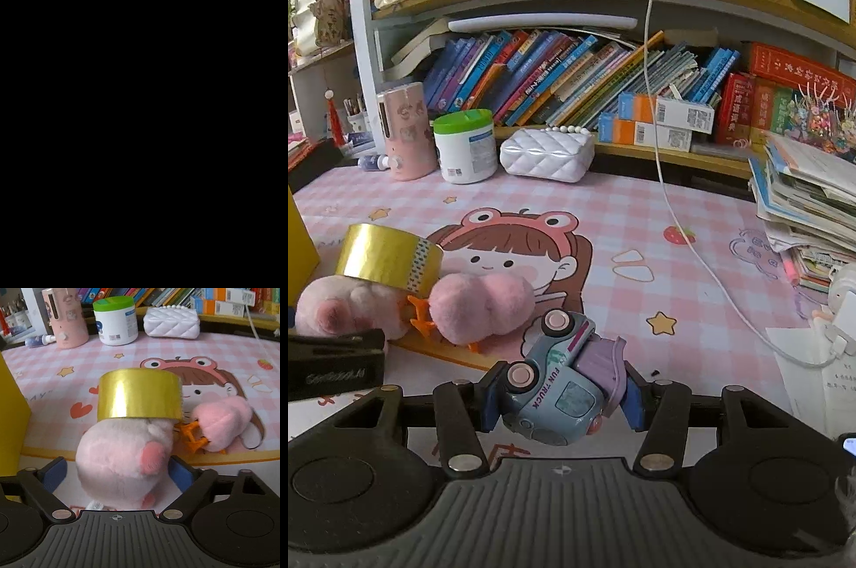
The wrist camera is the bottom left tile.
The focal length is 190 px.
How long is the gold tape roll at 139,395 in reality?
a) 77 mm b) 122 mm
a
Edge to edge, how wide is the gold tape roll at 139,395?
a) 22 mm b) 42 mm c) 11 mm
b
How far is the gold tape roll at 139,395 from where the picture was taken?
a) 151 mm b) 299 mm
a
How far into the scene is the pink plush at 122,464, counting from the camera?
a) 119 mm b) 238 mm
a
